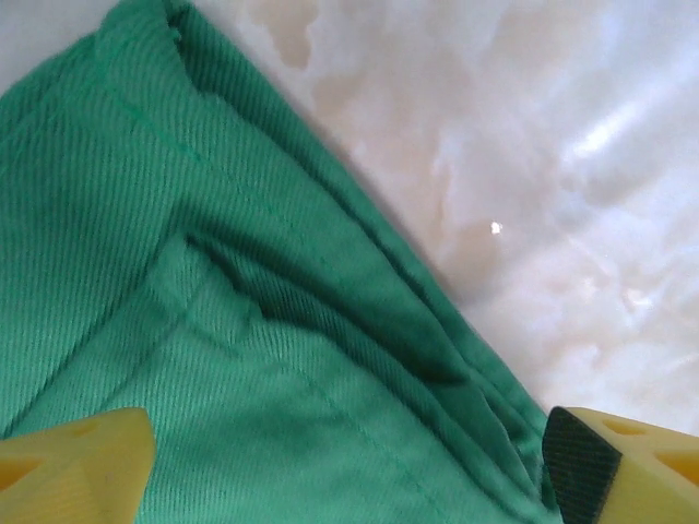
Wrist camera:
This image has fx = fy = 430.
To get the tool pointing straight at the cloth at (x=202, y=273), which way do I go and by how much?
left 34 millimetres, then up 28 millimetres
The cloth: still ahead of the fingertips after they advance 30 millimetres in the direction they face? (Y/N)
N
